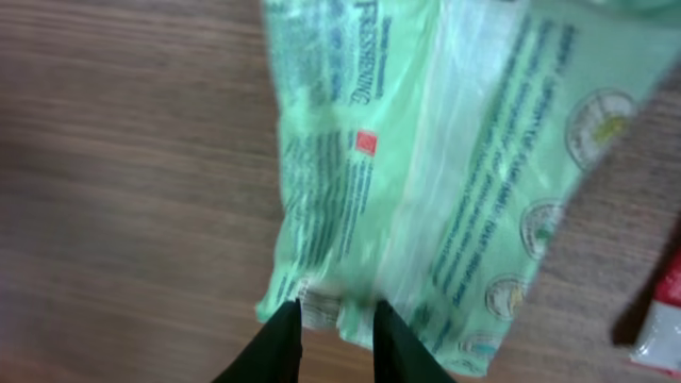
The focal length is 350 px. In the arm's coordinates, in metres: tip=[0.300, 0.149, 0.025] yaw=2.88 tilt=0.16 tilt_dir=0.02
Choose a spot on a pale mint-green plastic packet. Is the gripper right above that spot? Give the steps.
Pale mint-green plastic packet: pixel (460, 100)
Where the gripper would land: (344, 281)
Offset right in the picture ≈ 0.028 m
Offset up in the picture ≈ 0.055 m
Picture right, in the arm's axes = (cos(yaw), sin(yaw)) = (cos(2.88), sin(2.88)) = (-0.966, 0.259)
Picture up, in the arm's axes = (-sin(yaw), cos(yaw)) = (-0.259, -0.966)
Move = offset right × picture right + offset up × picture up = 0.028 × (-0.966, 0.259) + 0.055 × (-0.259, -0.966) = (-0.041, -0.046) m
Target = tip + move = (0.300, 0.149) + (-0.041, -0.046) = (0.259, 0.103) m
Distance to move = √((-0.041)² + (-0.046)²) = 0.062 m
Lined up (within 0.02 m)? 0.062 ≥ 0.02, so no
